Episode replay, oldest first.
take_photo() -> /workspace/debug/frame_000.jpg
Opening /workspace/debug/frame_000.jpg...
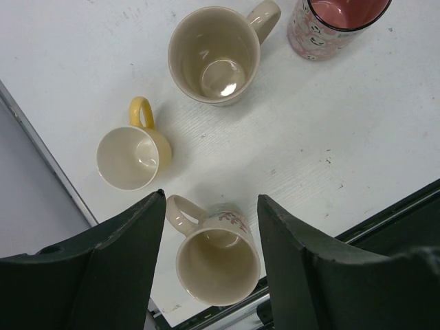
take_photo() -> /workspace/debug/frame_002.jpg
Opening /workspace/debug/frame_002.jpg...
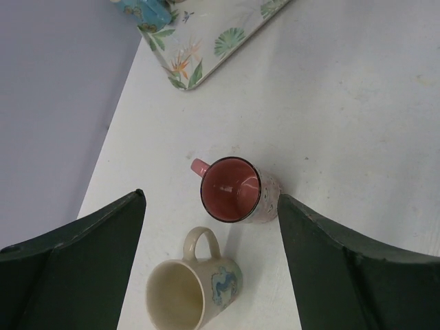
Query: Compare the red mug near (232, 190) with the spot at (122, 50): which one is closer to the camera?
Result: The red mug near (232, 190)
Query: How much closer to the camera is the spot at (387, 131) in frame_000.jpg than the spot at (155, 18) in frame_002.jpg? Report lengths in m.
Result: 0.211 m
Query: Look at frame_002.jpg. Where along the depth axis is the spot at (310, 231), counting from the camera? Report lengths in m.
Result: 0.095 m
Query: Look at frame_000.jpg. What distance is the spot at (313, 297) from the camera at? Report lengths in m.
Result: 0.061 m
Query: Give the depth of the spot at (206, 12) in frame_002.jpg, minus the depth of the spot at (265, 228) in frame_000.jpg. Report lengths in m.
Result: 0.454 m
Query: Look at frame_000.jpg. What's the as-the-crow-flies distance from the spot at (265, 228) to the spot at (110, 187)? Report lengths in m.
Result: 0.370 m
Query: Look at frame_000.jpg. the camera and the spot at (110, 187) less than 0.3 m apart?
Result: No
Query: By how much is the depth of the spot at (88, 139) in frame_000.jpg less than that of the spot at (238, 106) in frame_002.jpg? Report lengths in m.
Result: 0.075 m
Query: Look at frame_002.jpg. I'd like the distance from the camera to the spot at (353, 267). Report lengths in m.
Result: 0.065 m
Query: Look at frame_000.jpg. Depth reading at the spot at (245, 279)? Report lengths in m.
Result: 0.308 m
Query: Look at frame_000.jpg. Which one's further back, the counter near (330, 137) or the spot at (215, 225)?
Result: The counter near (330, 137)
